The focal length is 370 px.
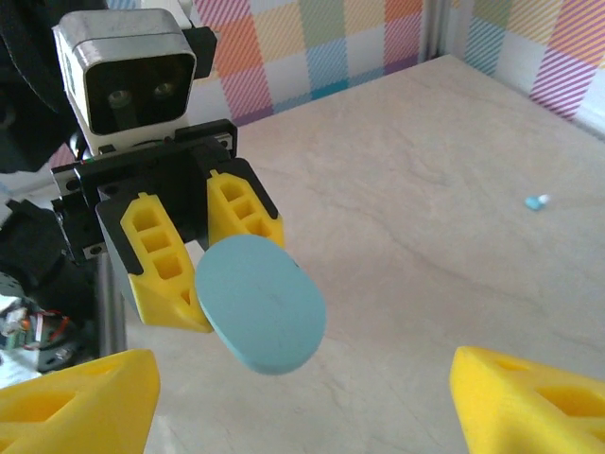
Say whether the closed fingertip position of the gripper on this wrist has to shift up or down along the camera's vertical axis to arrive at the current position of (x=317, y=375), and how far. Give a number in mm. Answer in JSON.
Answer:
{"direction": "down", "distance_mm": 116}

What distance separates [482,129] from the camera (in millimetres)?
592

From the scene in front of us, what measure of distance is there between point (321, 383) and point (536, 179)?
39.9 cm

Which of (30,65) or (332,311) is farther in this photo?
(332,311)

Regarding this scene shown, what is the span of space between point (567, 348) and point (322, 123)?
19.27 inches

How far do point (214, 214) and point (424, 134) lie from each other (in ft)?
1.670

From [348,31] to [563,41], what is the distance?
36.2 centimetres

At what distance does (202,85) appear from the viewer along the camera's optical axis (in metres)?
0.687

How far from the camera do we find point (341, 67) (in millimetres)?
773

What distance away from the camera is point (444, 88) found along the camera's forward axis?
68.6 centimetres

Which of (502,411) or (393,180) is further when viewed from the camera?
(393,180)

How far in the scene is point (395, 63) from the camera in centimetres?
81.7

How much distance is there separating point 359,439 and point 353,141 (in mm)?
446

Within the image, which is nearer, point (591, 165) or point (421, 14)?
point (591, 165)

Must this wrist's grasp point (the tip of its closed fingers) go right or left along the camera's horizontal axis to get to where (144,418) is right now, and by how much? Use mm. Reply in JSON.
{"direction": "left", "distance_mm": 38}

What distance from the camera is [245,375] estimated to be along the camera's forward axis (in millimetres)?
390

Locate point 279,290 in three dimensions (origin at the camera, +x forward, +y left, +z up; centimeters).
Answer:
(14.5, 0.7, -2.4)

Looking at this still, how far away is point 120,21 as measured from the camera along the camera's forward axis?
13.3 centimetres

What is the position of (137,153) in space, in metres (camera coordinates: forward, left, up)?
(0.178, 0.077, 0.036)

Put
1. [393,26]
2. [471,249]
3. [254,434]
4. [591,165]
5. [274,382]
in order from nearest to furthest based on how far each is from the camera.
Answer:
[254,434], [274,382], [471,249], [591,165], [393,26]

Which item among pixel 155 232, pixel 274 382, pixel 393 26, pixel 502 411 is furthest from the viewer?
pixel 393 26

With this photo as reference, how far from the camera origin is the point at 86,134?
0.171 meters

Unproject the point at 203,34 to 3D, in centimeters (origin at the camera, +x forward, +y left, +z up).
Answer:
(15.5, 4.0, 8.1)

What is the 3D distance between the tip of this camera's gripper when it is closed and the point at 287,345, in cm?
4.3

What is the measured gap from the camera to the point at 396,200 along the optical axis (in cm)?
51.9

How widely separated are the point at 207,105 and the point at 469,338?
1.965ft

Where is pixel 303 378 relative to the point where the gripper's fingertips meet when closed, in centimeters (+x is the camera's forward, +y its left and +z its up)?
(28.6, -0.4, -11.9)
